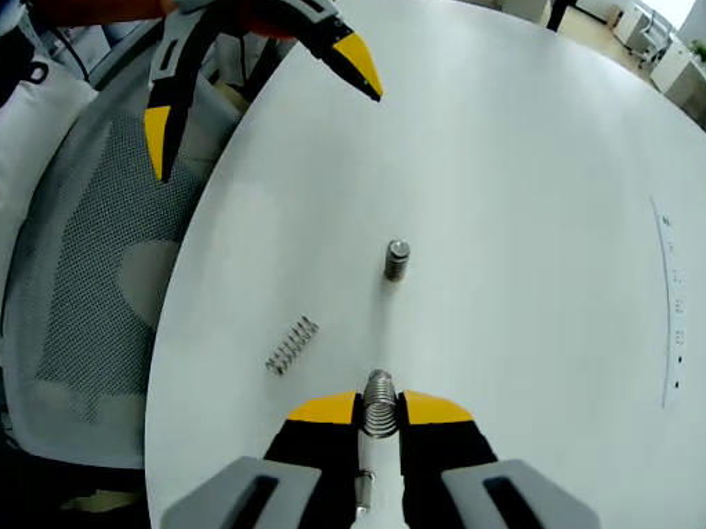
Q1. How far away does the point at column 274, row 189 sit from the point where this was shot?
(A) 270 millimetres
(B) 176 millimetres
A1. (A)

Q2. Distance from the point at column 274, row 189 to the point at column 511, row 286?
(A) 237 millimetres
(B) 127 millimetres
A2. (A)

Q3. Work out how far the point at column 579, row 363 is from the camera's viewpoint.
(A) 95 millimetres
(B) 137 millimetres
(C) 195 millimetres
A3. (C)

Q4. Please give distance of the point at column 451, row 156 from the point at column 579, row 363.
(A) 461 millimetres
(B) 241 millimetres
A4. (B)

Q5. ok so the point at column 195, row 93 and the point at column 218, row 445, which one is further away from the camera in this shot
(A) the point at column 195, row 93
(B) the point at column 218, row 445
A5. (A)

